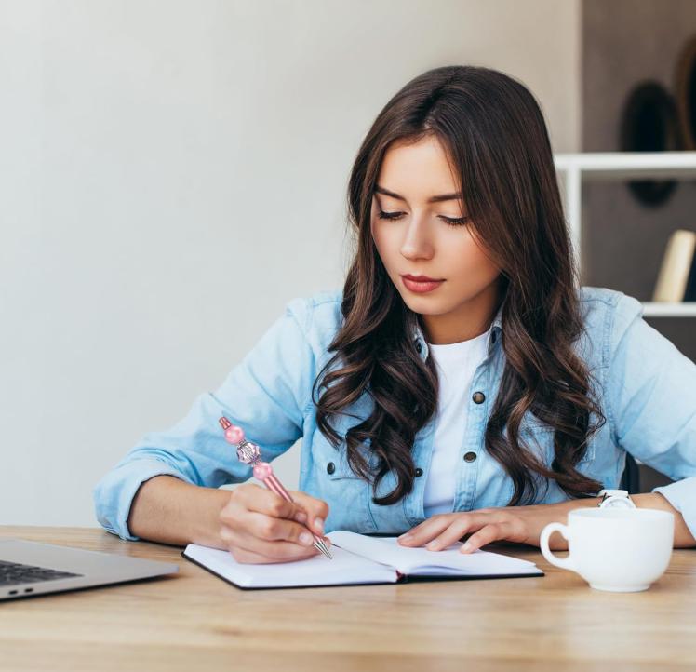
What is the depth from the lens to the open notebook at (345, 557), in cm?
106.2
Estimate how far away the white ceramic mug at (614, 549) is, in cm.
98.5
